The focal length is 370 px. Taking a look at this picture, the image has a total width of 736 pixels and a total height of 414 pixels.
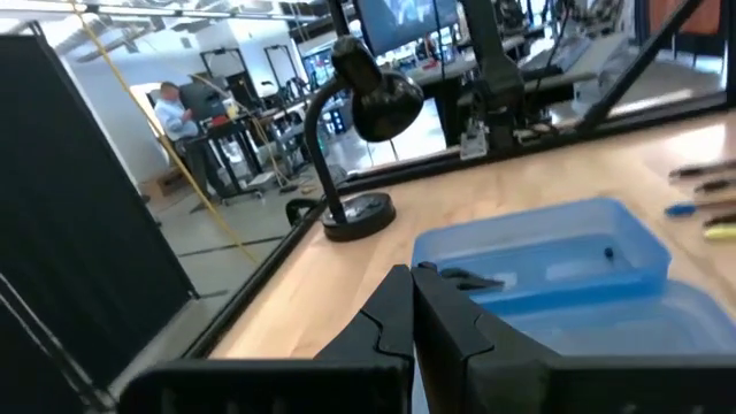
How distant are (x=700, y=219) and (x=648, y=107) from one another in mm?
385

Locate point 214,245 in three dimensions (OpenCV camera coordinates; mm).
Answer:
(-1391, 301, 3304)

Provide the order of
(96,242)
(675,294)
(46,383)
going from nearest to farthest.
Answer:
(675,294) < (46,383) < (96,242)

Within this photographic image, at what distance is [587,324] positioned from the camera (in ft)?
0.964

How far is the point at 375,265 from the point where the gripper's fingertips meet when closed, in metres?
0.394

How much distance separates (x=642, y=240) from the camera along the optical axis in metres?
0.325

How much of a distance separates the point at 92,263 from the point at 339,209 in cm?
188.4

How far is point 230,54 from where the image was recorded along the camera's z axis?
4432 millimetres

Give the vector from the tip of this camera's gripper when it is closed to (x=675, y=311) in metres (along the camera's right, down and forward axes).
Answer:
(0.212, 0.053, 0.159)

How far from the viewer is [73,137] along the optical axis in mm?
1986

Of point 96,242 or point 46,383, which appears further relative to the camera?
point 96,242

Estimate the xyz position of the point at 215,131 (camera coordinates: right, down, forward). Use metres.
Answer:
(-1.688, -0.869, 4.035)

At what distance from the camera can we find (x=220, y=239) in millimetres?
3380

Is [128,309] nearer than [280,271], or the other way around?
[280,271]

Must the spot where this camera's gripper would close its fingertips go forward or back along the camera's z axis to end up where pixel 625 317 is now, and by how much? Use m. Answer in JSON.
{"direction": "forward", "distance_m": 0.177}

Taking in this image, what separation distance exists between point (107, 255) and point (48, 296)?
356 millimetres

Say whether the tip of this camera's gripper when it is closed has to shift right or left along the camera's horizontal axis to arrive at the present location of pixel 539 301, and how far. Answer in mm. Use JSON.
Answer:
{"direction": "right", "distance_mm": 129}

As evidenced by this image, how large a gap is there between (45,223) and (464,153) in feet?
6.530

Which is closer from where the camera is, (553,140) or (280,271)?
(280,271)

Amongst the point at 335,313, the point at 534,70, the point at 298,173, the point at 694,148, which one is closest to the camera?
the point at 335,313

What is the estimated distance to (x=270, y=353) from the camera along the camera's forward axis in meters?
0.398

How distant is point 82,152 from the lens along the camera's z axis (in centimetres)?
201.1

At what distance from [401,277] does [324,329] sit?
1.095 ft

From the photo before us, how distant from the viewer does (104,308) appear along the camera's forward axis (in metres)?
1.883

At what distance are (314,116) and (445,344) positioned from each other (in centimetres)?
54.2

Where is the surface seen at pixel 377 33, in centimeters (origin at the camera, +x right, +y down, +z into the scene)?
(2.0, -51.6, 107.7)

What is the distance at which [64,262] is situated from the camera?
1.768 meters
